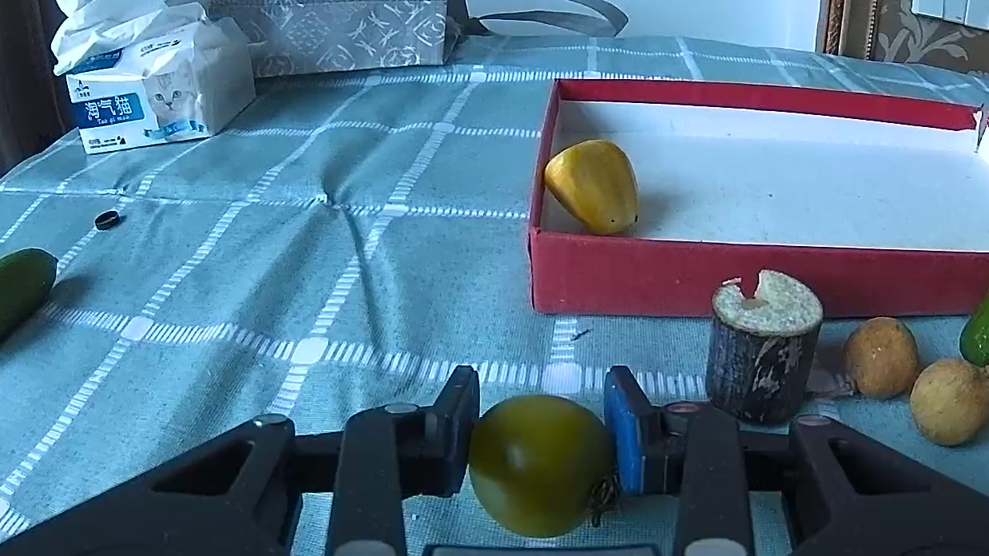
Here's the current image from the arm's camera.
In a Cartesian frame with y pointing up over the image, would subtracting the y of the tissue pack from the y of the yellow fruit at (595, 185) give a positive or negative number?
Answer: negative
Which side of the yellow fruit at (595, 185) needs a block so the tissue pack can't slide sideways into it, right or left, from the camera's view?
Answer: left
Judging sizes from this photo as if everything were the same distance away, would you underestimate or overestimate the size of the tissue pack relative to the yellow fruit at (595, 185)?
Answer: underestimate
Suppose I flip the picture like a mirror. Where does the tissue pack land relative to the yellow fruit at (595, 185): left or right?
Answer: right
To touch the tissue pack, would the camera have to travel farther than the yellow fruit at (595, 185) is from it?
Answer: yes
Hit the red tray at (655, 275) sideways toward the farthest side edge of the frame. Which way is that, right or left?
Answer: left
